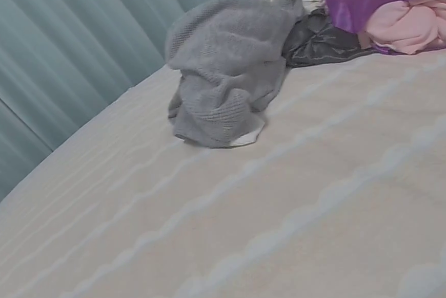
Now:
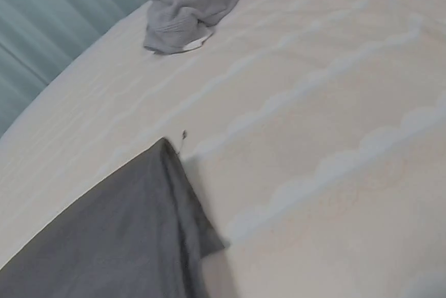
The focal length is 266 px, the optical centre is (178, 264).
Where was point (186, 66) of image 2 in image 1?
[242, 173]
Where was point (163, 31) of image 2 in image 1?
[206, 119]
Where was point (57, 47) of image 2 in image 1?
[62, 112]
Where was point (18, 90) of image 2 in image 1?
[20, 152]
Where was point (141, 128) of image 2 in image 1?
[189, 273]
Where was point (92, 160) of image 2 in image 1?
out of view
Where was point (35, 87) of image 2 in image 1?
[39, 152]
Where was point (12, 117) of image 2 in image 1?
[13, 179]
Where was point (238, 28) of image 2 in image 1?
[304, 123]
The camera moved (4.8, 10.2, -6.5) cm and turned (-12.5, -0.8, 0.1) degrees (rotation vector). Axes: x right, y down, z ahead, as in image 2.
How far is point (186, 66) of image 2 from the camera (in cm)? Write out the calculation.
In image 1: (242, 173)
Lens distortion: too large to triangulate
Depth ≈ 26.0 cm
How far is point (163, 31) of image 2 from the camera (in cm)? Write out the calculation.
In image 1: (206, 119)
Lens distortion: too large to triangulate
Depth ≈ 26.1 cm
